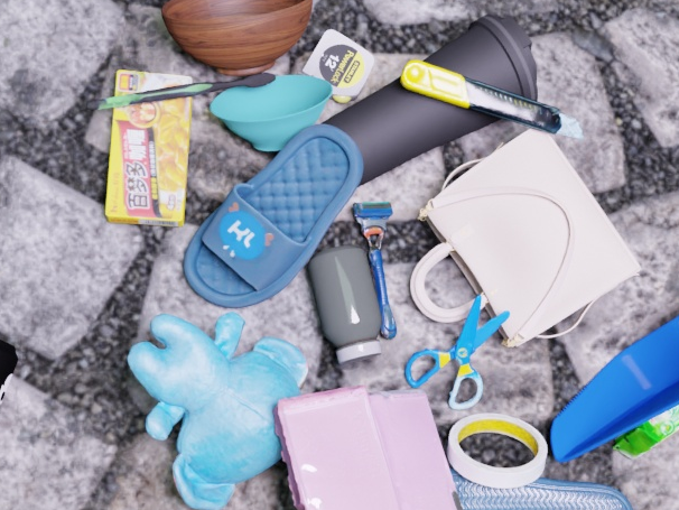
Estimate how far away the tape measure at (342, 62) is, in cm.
106.5
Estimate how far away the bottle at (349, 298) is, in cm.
100.1
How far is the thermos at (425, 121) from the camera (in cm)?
103.1
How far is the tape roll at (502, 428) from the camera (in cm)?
98.3
